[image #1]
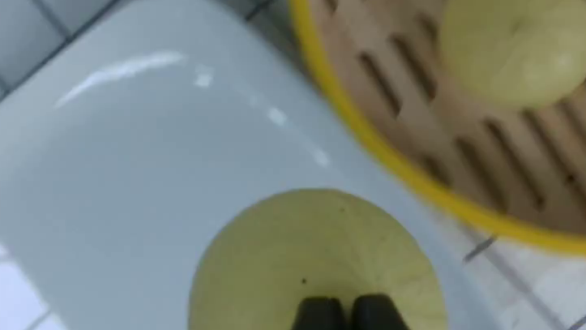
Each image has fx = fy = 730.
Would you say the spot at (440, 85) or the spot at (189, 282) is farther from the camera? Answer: spot at (189, 282)
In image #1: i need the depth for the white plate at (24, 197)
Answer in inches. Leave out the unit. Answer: 13.8
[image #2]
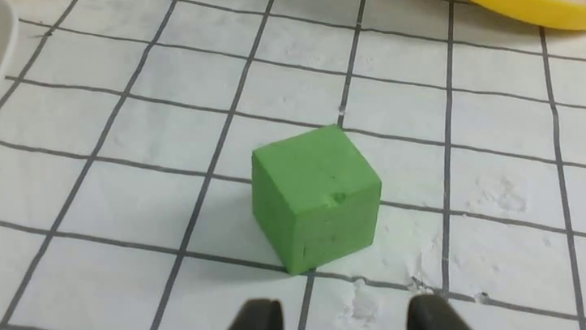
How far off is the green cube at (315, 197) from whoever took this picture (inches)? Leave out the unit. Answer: 9.7
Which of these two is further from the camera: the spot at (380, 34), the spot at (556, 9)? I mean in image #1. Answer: spot at (380, 34)
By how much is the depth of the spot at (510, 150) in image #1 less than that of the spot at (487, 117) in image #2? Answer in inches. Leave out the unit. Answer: 1.9
